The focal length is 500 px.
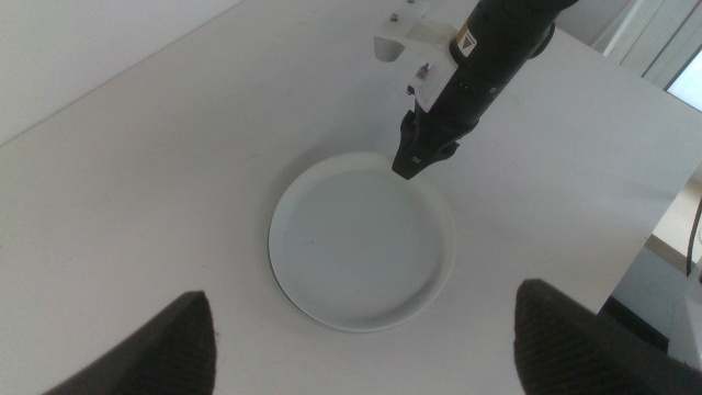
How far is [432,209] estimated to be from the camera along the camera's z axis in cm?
56.8

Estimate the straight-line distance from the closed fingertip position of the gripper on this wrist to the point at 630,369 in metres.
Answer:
0.058

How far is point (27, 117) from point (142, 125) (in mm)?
124

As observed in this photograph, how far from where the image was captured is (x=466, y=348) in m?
0.489

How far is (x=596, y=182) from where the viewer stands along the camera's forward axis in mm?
606

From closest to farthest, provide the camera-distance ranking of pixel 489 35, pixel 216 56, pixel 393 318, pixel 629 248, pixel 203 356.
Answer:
pixel 203 356, pixel 489 35, pixel 393 318, pixel 629 248, pixel 216 56

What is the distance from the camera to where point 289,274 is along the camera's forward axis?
0.517 m

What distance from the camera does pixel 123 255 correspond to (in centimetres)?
52.6

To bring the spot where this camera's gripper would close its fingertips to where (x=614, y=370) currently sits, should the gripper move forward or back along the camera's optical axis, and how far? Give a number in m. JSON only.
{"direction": "back", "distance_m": 0.041}

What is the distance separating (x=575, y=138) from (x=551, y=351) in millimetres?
606

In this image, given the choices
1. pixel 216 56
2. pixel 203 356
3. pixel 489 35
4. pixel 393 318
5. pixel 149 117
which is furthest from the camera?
pixel 216 56

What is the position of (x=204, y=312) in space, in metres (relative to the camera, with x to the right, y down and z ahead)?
(-0.033, 0.026, 0.113)

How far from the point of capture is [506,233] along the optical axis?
561 mm

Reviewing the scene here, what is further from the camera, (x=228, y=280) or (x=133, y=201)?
(x=133, y=201)

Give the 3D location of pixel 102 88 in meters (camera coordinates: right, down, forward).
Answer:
(-0.323, -0.143, 0.651)

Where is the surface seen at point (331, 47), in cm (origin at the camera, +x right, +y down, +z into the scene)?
(-2.7, -21.8, 72.2)

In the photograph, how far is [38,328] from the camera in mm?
479

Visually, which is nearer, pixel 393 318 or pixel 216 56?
pixel 393 318

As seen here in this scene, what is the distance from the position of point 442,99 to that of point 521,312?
0.320m

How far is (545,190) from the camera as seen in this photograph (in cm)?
59.6

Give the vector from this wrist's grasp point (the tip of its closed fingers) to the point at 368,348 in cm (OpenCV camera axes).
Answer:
(1.3, 11.6, 36.5)

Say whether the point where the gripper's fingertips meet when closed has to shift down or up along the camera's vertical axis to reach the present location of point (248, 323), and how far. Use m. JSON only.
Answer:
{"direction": "down", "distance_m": 0.093}

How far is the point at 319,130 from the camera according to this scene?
63.6 centimetres

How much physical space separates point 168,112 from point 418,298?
1.290 ft

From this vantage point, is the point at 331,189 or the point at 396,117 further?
the point at 396,117

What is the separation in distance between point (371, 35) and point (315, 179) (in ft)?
0.904

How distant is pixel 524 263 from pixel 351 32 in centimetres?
42.2
